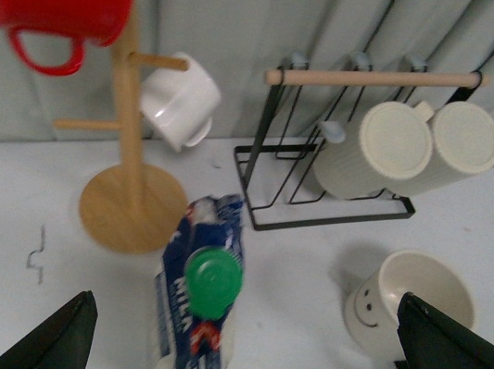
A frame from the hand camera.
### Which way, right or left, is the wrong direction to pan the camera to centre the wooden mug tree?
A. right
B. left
A

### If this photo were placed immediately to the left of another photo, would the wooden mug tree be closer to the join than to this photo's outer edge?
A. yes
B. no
B

